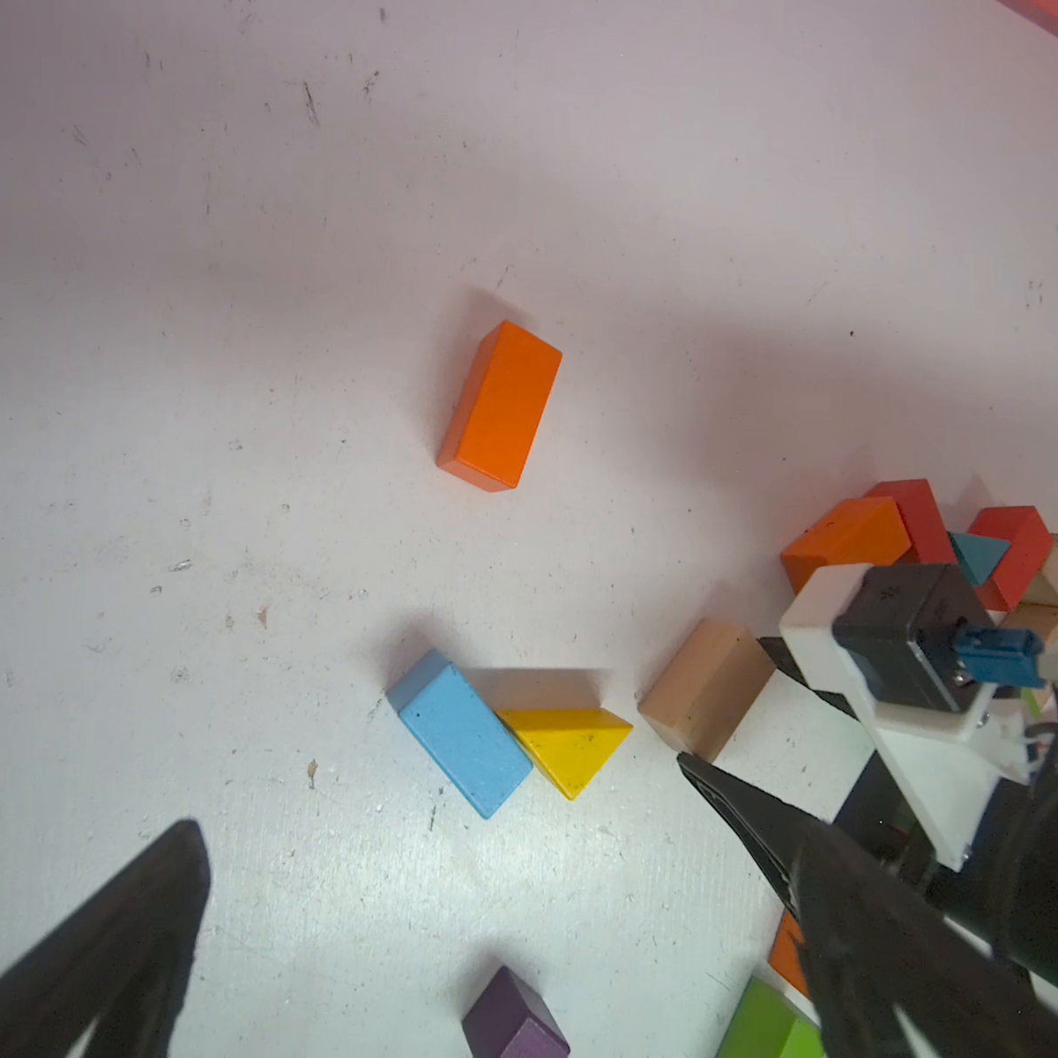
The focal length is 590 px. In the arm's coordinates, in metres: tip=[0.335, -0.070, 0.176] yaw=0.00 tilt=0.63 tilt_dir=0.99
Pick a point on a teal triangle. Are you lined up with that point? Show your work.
Teal triangle: pixel (979, 553)
Spot straight below the gripper: (347, 670)
Gap right in the picture ≈ 0.354 m
Gap up in the picture ≈ 0.043 m
Picture right, in the arm's axes = (cos(yaw), sin(yaw)) = (cos(0.00), sin(0.00)) = (1.000, 0.000)
Picture up, in the arm's axes = (-sin(yaw), cos(yaw)) = (0.000, 1.000)
Move = gap right · picture right + gap up · picture up = 0.354 · (1.000, 0.000) + 0.043 · (0.000, 1.000) = (0.354, 0.043) m
Goal = tip + move = (0.335, -0.070) + (0.354, 0.043) = (0.689, -0.027) m
Length of the move = √(0.354² + 0.043²) = 0.357 m
Lined up (within 0.02 m)? 0.357 ≥ 0.02, so no
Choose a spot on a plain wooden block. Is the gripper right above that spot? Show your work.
Plain wooden block: pixel (710, 685)
Spot straight below the gripper: (347, 670)
Gap right in the picture ≈ 0.161 m
Gap up in the picture ≈ -0.013 m
Picture right, in the arm's axes = (cos(yaw), sin(yaw)) = (cos(0.00), sin(0.00)) = (1.000, 0.000)
Picture up, in the arm's axes = (-sin(yaw), cos(yaw)) = (0.000, 1.000)
Move = gap right · picture right + gap up · picture up = 0.161 · (1.000, 0.000) + (-0.013) · (0.000, 1.000) = (0.161, -0.013) m
Goal = tip + move = (0.335, -0.070) + (0.161, -0.013) = (0.496, -0.083) m
Length of the move = √(0.161² + (-0.013)²) = 0.162 m
Lined up (within 0.02 m)? 0.162 ≥ 0.02, so no
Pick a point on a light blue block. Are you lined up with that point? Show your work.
Light blue block: pixel (450, 721)
Spot straight below the gripper: (347, 670)
Gap right in the picture ≈ 0.036 m
Gap up in the picture ≈ -0.017 m
Picture right, in the arm's axes = (cos(yaw), sin(yaw)) = (cos(0.00), sin(0.00)) = (1.000, 0.000)
Picture up, in the arm's axes = (-sin(yaw), cos(yaw)) = (0.000, 1.000)
Move = gap right · picture right + gap up · picture up = 0.036 · (1.000, 0.000) + (-0.017) · (0.000, 1.000) = (0.036, -0.017) m
Goal = tip + move = (0.335, -0.070) + (0.036, -0.017) = (0.371, -0.087) m
Length of the move = √(0.036² + (-0.017)²) = 0.040 m
Lined up (within 0.02 m)? 0.040 ≥ 0.02, so no
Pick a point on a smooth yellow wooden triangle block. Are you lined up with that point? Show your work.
Smooth yellow wooden triangle block: pixel (569, 740)
Spot straight below the gripper: (347, 670)
Gap right in the picture ≈ 0.087 m
Gap up in the picture ≈ -0.029 m
Picture right, in the arm's axes = (cos(yaw), sin(yaw)) = (cos(0.00), sin(0.00)) = (1.000, 0.000)
Picture up, in the arm's axes = (-sin(yaw), cos(yaw)) = (0.000, 1.000)
Move = gap right · picture right + gap up · picture up = 0.087 · (1.000, 0.000) + (-0.029) · (0.000, 1.000) = (0.087, -0.029) m
Goal = tip + move = (0.335, -0.070) + (0.087, -0.029) = (0.422, -0.099) m
Length of the move = √(0.087² + (-0.029)²) = 0.092 m
Lined up (within 0.02 m)? 0.092 ≥ 0.02, so no
